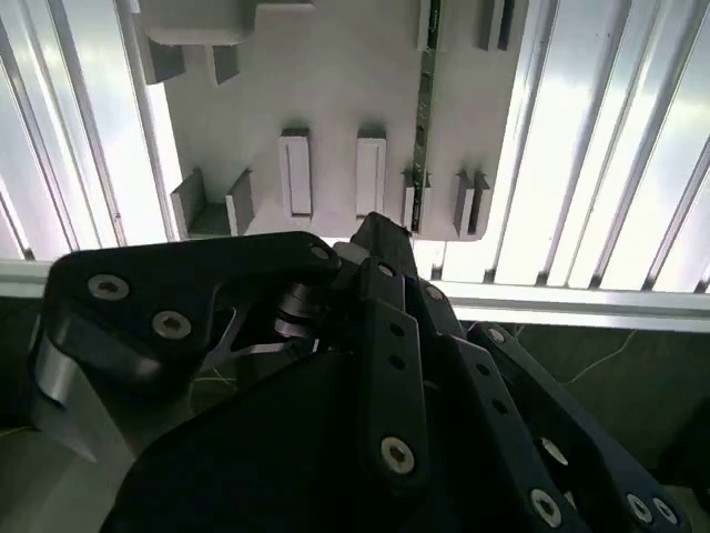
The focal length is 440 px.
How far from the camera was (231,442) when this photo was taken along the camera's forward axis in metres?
0.064

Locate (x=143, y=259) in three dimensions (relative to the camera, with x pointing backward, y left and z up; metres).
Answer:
(-0.084, 0.040, 0.001)

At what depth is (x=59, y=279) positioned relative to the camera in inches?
2.81

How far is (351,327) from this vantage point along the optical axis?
0.103 metres

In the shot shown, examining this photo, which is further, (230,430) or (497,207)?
(497,207)

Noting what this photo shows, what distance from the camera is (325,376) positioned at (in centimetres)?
8.4

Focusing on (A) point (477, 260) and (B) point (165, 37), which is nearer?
(B) point (165, 37)

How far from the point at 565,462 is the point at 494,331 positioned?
0.039m

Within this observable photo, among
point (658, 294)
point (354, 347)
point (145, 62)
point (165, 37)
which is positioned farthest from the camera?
point (658, 294)

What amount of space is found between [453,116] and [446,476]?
0.232 m

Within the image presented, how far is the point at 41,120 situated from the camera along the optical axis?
0.285m

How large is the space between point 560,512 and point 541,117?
0.830 feet

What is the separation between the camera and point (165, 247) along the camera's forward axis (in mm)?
90

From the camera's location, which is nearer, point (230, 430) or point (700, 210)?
point (230, 430)

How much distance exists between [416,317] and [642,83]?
0.773ft

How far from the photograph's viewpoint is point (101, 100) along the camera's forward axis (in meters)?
0.277

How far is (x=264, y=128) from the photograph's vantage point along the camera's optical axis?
0.273 meters

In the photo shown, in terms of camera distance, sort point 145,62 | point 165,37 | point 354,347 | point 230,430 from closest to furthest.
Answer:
point 230,430
point 354,347
point 165,37
point 145,62

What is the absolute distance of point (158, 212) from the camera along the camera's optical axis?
317 millimetres

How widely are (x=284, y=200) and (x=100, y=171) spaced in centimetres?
13.5

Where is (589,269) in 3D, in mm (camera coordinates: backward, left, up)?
(-323, -175, -5)

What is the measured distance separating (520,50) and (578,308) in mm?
200

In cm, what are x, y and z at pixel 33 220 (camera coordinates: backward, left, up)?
(-32.5, 23.9, 3.2)
